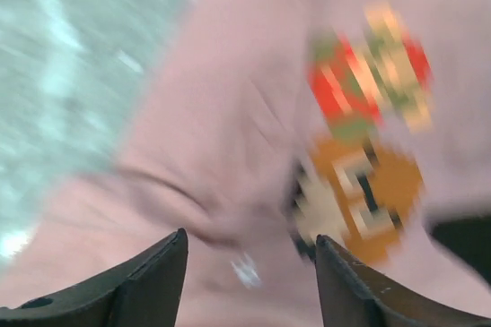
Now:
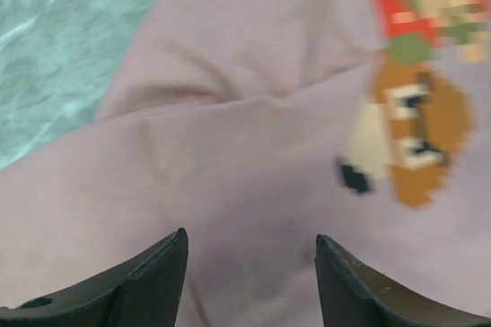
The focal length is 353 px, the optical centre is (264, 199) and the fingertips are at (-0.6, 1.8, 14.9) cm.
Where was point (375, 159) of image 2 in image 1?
[326, 226]
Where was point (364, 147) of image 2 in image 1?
[314, 216]
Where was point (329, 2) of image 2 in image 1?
[267, 101]
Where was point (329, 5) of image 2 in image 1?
[267, 104]
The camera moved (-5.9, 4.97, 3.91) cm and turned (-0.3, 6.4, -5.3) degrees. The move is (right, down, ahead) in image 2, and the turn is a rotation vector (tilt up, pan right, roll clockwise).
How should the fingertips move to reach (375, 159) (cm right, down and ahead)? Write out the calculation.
Same point in image 1: (326, 226)
Lens distortion: small
Without the rotation = (326, 226) rotated by (0.3, -6.4, 5.3) degrees = (283, 228)
Shift in x = 283 − 375 = -92 px
Pixels from centre = 283 − 264 = 19 px
Depth = (focal length × move right − pixels from centre × move ahead) ÷ shift = (353 × (-5.9) − 19 × 3.91) ÷ (-92) = (-2082.7 − 74.29) ÷ (-92) = -2156.99 ÷ (-92) = 23.4 cm
Right of the camera = (x − centre x) × depth ÷ focal length = (375 − 264) × 23.4 ÷ 353 = 7.4 cm
Down from the camera = (y − centre y) × depth ÷ focal length = (159 − 199) × 23.4 ÷ 353 = -2.7 cm
From the fingertips = (right, down, depth) − fingertips = (7.4, -2.7, 23.4) − (-0.6, 1.8, 14.9) = (8.0, -4.5, 8.5) cm
Between the fingers? no
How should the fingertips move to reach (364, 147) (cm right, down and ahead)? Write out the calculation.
Same point in image 1: (314, 216)
Lens distortion: small
Without the rotation = (314, 216) rotated by (0.3, -6.4, 5.3) degrees = (273, 217)
Shift in x = 273 − 364 = -91 px
Pixels from centre = 273 − 264 = 9 px
Depth = (focal length × move right − pixels from centre × move ahead) ÷ shift = (353 × (-5.9) − 9 × 3.91) ÷ (-91) = (-2082.7 − 35.19) ÷ (-91) = -2117.89 ÷ (-91) = 23.3 cm
Right of the camera = (x − centre x) × depth ÷ focal length = (364 − 264) × 23.3 ÷ 353 = 6.6 cm
Down from the camera = (y − centre y) × depth ÷ focal length = (147 − 199) × 23.3 ÷ 353 = -3.4 cm
From the fingertips = (right, down, depth) − fingertips = (6.6, -3.4, 23.3) − (-0.6, 1.8, 14.9) = (7.2, -5.2, 8.4) cm
Between the fingers? no
